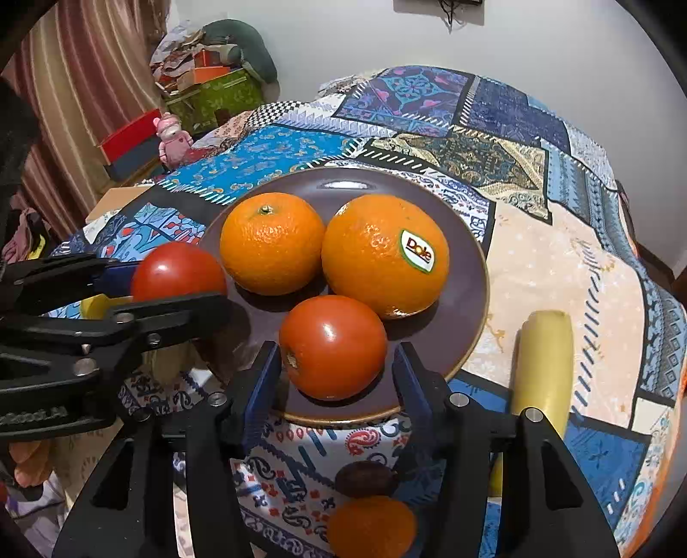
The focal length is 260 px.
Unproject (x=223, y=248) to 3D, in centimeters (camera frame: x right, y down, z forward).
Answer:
(-6.4, -2.1, 14.3)

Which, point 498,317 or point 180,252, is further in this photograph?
point 498,317

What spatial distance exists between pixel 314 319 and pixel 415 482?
9.6cm

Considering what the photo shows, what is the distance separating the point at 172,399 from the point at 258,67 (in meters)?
1.655

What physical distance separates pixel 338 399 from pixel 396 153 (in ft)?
0.923

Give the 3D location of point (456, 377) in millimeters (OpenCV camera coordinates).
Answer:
(67, 51, 130)

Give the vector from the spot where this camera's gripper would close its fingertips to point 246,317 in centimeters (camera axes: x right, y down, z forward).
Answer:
(-5.5, -1.7, 2.5)

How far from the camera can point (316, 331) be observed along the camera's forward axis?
102mm

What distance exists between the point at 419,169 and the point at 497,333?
0.667 feet

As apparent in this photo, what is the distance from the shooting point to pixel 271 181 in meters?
0.207

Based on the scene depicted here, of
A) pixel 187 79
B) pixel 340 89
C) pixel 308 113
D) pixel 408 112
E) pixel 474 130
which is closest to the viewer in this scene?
pixel 474 130

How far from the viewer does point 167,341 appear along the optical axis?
3.16 inches

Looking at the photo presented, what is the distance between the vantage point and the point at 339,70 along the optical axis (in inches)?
42.34

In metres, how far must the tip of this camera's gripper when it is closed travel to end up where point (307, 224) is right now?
0.071

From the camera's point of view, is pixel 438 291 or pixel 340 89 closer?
pixel 438 291

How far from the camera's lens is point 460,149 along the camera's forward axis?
12.47 inches

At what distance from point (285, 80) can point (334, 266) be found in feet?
5.453

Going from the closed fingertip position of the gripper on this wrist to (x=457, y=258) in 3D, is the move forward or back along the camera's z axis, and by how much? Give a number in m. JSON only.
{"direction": "forward", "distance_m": 0.033}

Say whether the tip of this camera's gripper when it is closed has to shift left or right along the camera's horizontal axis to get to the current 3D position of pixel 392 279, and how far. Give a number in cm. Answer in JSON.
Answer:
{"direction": "right", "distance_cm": 2.3}

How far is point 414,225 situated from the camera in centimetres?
11.8

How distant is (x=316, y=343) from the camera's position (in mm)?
100

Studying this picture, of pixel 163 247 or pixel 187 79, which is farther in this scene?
pixel 187 79

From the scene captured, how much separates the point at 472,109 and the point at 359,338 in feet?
1.521

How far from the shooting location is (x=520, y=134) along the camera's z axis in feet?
0.987

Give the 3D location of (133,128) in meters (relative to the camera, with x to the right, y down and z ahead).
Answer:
(-0.736, -0.568, 0.623)

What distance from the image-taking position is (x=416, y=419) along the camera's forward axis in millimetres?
79

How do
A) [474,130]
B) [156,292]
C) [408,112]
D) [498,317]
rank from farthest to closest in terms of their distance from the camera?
[408,112], [474,130], [498,317], [156,292]
